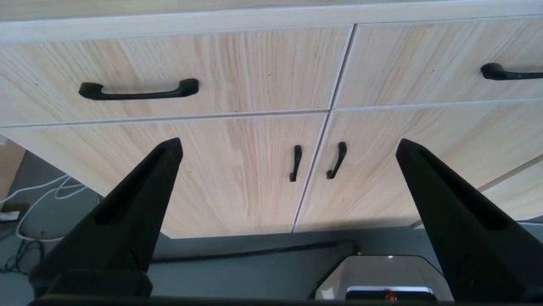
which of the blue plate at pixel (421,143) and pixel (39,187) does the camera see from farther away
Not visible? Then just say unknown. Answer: unknown
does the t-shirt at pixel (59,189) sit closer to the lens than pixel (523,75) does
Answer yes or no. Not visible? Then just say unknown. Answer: unknown
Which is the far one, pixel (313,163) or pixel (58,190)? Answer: pixel (58,190)
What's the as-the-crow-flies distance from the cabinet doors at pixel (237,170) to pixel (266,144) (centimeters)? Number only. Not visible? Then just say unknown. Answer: 10.5
